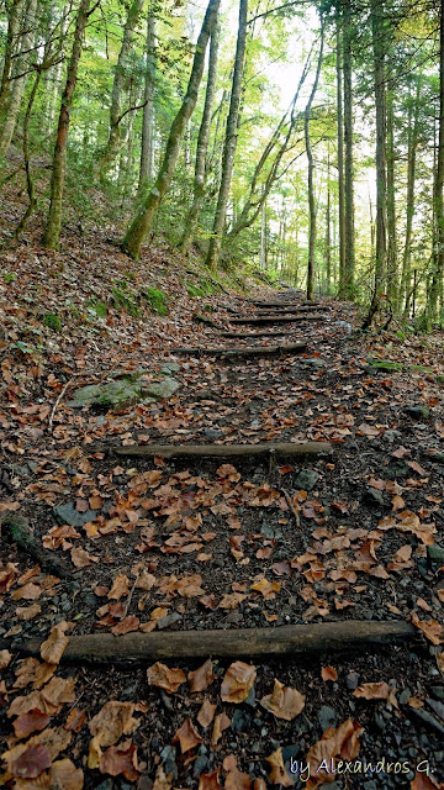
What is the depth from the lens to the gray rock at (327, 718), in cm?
177.1
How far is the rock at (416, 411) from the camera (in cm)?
391.6
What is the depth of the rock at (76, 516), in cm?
310.2
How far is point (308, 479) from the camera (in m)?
3.324
